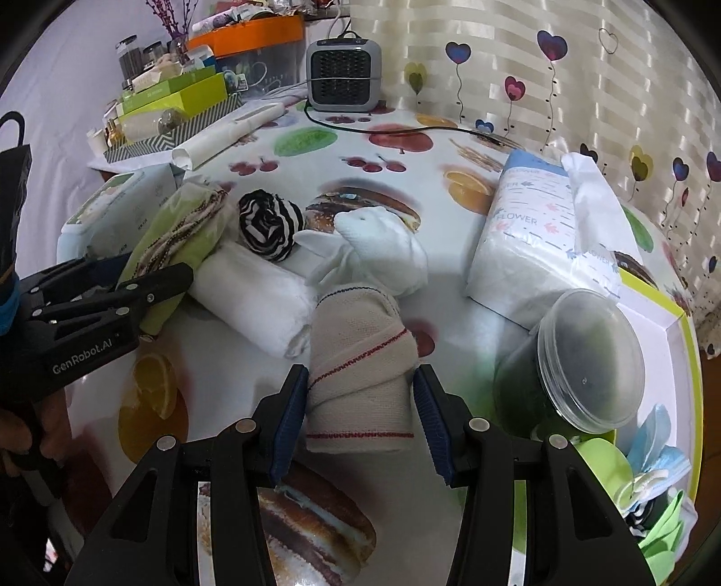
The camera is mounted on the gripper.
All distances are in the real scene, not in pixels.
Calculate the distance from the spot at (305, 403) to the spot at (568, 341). Approximately 4.4 inches
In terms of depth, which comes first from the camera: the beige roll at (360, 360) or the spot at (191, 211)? The beige roll at (360, 360)
